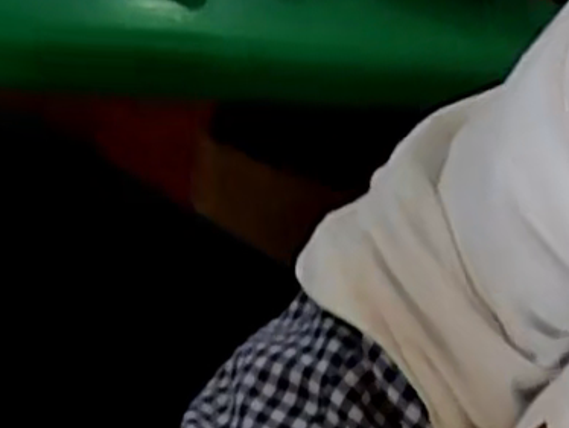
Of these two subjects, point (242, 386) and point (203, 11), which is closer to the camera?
point (242, 386)

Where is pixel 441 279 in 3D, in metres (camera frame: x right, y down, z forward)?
(0.045, 0.019, 0.295)

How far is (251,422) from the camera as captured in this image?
0.32 metres

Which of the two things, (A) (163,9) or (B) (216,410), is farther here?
(A) (163,9)

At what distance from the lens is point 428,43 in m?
0.65

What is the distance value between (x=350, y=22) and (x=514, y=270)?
395mm

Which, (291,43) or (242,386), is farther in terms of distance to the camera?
(291,43)

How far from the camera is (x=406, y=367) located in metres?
0.30

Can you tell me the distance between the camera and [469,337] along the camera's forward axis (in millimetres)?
290

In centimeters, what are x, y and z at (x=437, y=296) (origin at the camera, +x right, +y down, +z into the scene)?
(4.4, 2.4, 29.7)

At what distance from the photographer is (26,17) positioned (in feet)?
2.00

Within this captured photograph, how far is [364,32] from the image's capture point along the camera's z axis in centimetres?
64.8

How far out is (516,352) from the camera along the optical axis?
11.17 inches

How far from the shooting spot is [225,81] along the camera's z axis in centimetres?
62.6

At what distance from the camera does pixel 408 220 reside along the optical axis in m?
0.31

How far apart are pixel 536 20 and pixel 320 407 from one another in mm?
411

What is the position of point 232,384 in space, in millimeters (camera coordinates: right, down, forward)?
(-18, 59, 346)

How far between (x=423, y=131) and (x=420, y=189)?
0.05m

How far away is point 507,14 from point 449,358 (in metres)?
0.41

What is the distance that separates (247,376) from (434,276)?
0.251ft
